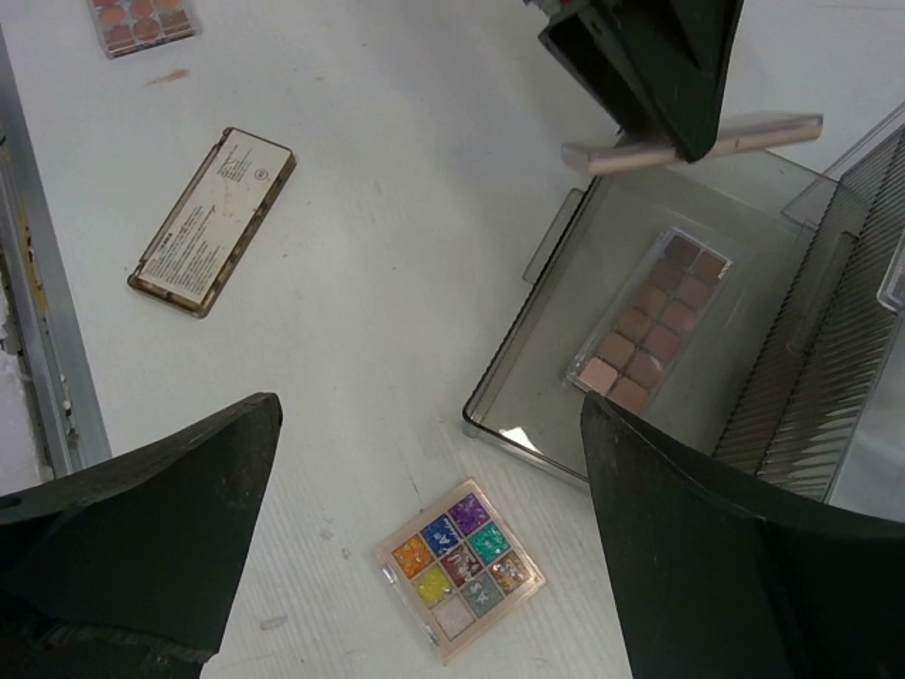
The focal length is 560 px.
If rows were numbered upward starting from the bottom edge, which of the nude eyeshadow palette at <652, 311> or the square multicolour palette at <457, 567> would be in a lower-numbered row?
a) the square multicolour palette b) the nude eyeshadow palette
a)

If a crop box centered on the square multicolour palette at <457, 567> were slid until it was centered on the nude eyeshadow palette at <652, 311>, would it slide right or left?
a) left b) right
b)

If this photo were printed on thin paper and viewed through the back against a light, would the nude eyeshadow palette at <652, 311> appear to the right or left of the square multicolour palette at <457, 567>?
a) left b) right
a)

Rotate this image 180 degrees: would the nude eyeshadow palette at <652, 311> then appear higher than the square multicolour palette at <457, 567>?
a) yes b) no
b)

